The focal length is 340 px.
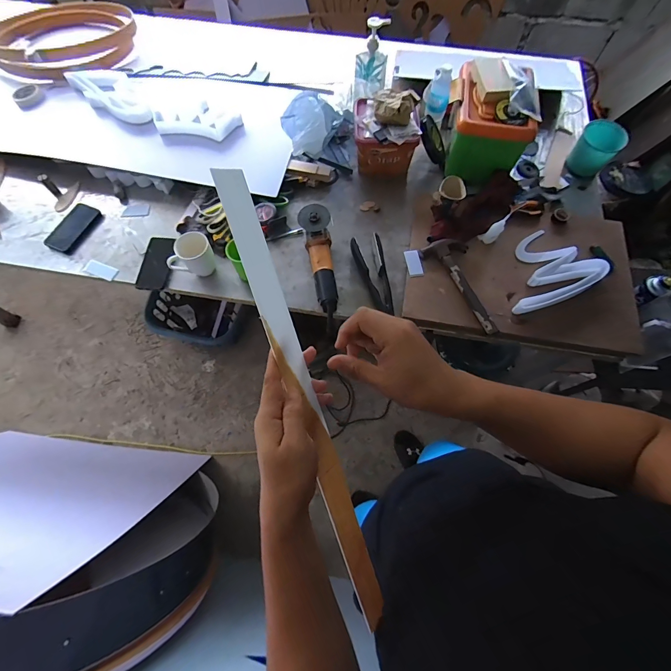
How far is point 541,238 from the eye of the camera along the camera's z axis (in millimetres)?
996

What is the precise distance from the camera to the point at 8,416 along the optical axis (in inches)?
59.17

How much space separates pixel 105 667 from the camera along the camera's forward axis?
2.429ft

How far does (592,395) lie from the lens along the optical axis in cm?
135.3

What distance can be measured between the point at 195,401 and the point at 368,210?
3.643 feet

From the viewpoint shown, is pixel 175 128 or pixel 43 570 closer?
pixel 43 570

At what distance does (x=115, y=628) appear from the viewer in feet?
2.394

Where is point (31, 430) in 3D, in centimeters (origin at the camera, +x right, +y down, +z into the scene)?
(-130.8, 40.8, 148.6)

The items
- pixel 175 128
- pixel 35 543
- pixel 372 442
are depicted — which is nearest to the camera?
pixel 35 543

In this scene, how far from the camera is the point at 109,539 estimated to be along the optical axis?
0.883m

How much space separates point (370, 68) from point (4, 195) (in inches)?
45.74

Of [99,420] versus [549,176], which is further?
[99,420]

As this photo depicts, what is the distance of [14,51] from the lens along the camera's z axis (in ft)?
3.947

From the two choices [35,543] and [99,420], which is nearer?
[35,543]

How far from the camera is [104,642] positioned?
2.305 ft

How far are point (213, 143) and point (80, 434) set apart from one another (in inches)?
51.83

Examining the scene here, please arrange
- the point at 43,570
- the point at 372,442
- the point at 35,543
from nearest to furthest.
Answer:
the point at 43,570, the point at 35,543, the point at 372,442

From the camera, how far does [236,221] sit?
1.140 ft

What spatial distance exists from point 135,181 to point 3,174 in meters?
0.436

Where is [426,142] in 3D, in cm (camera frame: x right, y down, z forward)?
(26.8, -56.8, 101.4)

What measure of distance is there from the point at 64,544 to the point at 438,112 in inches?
61.62

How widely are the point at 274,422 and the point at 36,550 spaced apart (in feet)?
2.945

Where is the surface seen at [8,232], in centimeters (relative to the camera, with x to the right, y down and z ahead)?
(-93.3, -29.4, 98.6)
